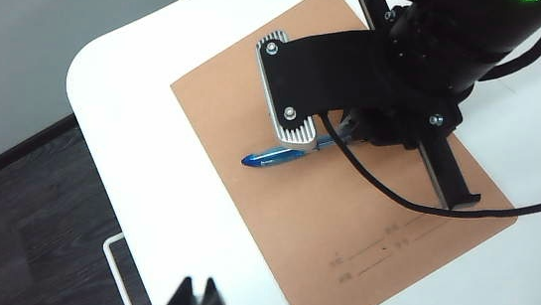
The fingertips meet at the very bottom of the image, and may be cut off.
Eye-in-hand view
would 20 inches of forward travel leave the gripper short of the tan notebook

No

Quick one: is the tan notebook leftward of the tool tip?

No

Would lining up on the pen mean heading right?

Yes

